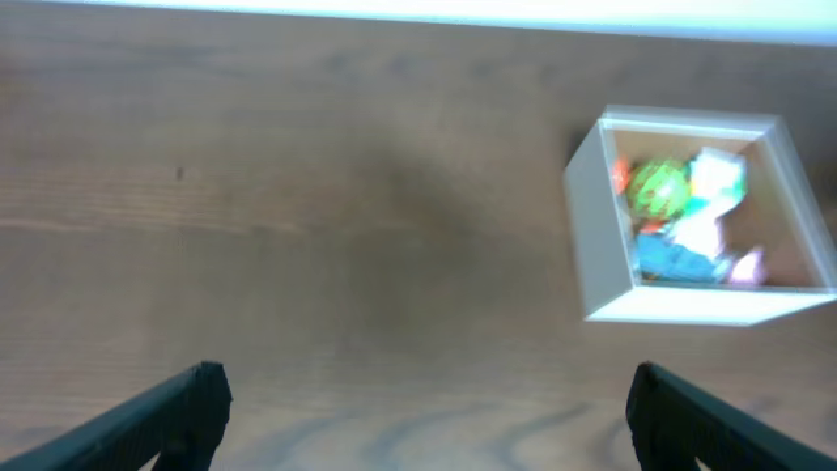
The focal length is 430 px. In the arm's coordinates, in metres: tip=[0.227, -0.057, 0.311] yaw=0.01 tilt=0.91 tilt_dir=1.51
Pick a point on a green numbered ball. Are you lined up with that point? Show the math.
Green numbered ball: pixel (658, 194)
Where the gripper would land, going straight down: (388, 426)
Offset right in the image: about 0.276 m
Offset up in the image: about 0.227 m
Image right, in the arm's axes = (cos(yaw), sin(yaw)) = (cos(0.01), sin(0.01)) = (1.000, 0.010)
Image up, in the arm's axes = (-sin(yaw), cos(yaw)) = (-0.010, 1.000)
Move = offset right * image right + offset up * image up = 0.276 * (1.000, 0.010) + 0.227 * (-0.010, 1.000) = (0.274, 0.230) m
Target = tip + move = (0.227, -0.057) + (0.274, 0.230) = (0.501, 0.173) m
Length of the move = sqrt(0.274^2 + 0.230^2) = 0.358 m
Lined up (within 0.02 m)? 0.358 >= 0.02, so no
